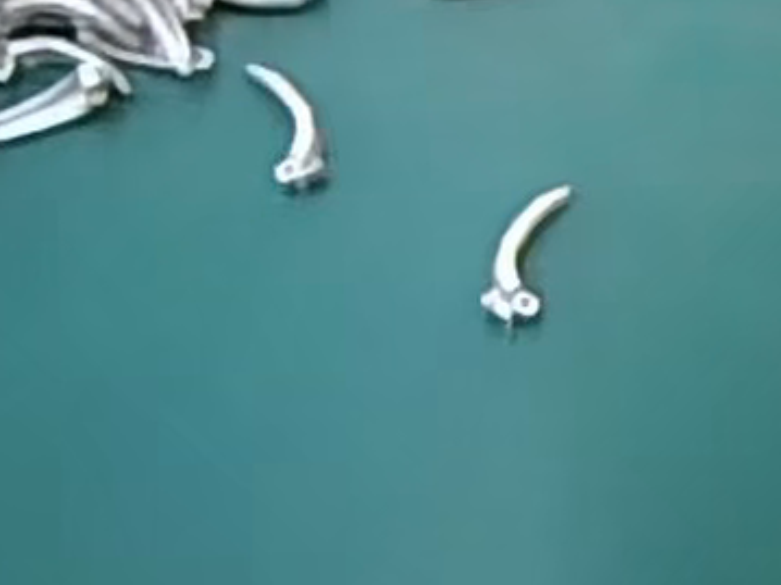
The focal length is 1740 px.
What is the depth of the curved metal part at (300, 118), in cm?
24.0
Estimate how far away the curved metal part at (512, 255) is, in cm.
23.2
